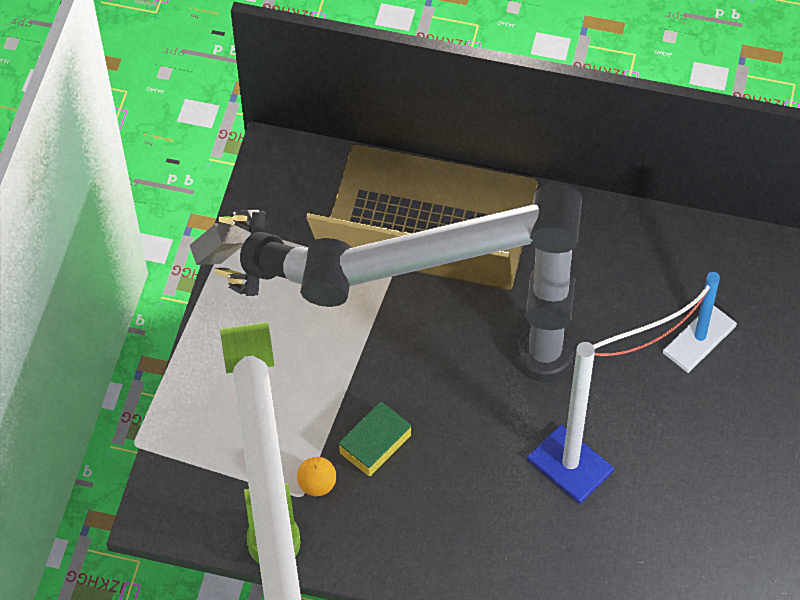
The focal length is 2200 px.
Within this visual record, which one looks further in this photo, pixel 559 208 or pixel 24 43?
pixel 24 43

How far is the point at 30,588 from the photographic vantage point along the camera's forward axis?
13.469ft

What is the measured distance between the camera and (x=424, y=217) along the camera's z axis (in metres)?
3.78

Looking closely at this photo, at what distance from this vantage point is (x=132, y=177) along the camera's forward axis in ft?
15.19

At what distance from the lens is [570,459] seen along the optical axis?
3507 millimetres

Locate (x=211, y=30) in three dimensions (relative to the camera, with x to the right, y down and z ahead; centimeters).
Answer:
(-41.3, -59.0, 482.6)

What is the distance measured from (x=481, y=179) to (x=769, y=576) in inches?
33.87

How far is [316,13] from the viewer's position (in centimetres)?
484.8

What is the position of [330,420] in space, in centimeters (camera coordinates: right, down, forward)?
(-11.3, 19.7, 359.9)

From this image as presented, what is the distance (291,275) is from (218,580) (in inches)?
40.44

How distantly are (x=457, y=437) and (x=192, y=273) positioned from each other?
1097 millimetres

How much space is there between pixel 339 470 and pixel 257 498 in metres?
0.55

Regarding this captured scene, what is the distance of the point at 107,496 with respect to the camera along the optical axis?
425.3cm

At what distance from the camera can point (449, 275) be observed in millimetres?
3719

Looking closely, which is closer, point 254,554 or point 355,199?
point 254,554

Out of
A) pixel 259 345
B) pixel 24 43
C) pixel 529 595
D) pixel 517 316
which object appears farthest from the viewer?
pixel 24 43

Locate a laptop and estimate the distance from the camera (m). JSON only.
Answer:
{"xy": [423, 206], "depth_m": 3.795}

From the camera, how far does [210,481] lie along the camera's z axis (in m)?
3.54
